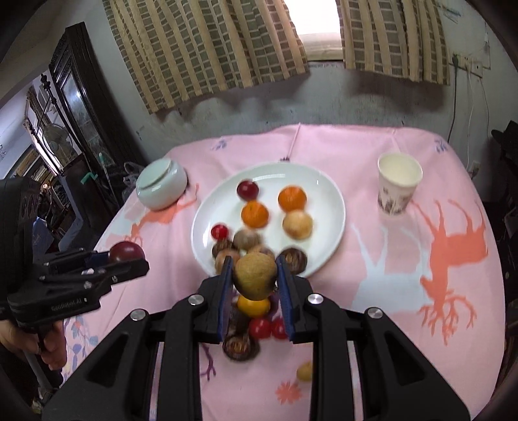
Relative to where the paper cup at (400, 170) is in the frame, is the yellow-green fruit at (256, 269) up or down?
Down.
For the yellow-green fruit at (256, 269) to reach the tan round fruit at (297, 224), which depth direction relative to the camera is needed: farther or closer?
Farther.
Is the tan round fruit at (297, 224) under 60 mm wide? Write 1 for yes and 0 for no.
1
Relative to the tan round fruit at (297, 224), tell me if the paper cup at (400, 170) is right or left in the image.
Right.
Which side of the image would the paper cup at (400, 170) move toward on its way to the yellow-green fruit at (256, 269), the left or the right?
Left.
